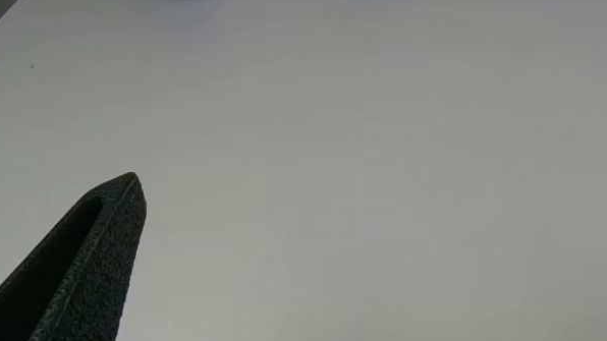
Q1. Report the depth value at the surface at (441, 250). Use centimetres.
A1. Approximately 29.2 centimetres.

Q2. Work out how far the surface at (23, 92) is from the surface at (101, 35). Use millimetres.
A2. Approximately 81 millimetres.

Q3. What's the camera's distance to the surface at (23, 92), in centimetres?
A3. Approximately 44.1 centimetres.

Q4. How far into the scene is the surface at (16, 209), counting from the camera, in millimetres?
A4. Approximately 346 millimetres.

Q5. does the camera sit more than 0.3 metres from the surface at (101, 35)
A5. Yep.

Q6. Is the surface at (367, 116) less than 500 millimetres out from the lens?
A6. Yep.

